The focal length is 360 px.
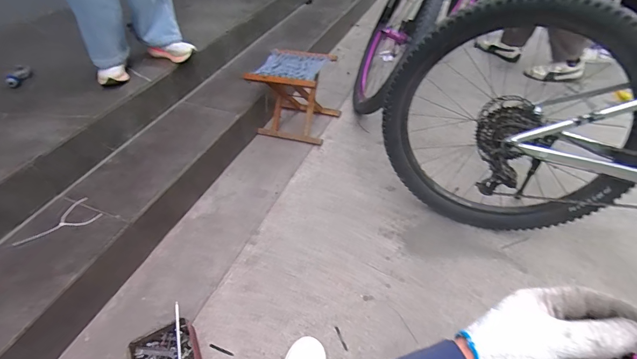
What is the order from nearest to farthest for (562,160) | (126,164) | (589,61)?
(562,160), (126,164), (589,61)

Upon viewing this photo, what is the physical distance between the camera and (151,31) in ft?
4.417

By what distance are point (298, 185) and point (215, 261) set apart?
40.6 cm

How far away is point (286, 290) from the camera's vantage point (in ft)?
3.382

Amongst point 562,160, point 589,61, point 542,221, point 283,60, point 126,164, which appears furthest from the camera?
point 589,61

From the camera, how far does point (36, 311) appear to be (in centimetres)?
88.5

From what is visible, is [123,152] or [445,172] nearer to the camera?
[445,172]

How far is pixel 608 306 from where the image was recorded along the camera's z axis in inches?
12.14

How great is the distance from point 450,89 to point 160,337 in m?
1.551

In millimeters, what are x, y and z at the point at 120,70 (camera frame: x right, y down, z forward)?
(-718, -393, 1294)

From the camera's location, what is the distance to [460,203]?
115.9 cm

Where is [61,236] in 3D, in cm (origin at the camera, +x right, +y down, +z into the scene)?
(-74.6, 16.6, 103.6)

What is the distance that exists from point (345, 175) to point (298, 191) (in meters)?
0.191

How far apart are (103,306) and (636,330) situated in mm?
1175

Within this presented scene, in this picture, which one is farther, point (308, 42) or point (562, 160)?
point (308, 42)

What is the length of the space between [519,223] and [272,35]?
148.2 centimetres

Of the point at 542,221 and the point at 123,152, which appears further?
the point at 123,152

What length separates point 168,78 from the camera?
136.2cm

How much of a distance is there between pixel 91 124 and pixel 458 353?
128.7 centimetres

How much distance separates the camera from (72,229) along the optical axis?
104.6 centimetres

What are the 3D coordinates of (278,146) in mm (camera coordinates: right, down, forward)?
(-163, -134, 1471)

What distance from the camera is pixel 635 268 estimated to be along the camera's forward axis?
3.516 feet

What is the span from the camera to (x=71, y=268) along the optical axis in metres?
0.972
